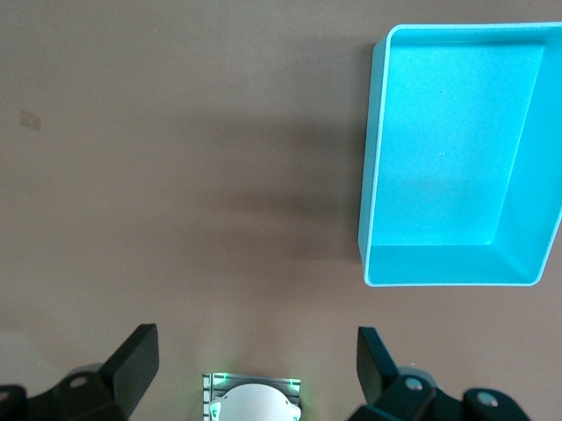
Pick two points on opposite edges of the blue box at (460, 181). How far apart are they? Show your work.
Real size ~ 31.8 cm
Edges: (460, 24), (460, 285)
Size in pixels = 285 - 24 = 261 px
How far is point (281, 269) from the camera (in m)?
0.57
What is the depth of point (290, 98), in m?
0.47
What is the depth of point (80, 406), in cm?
9.5
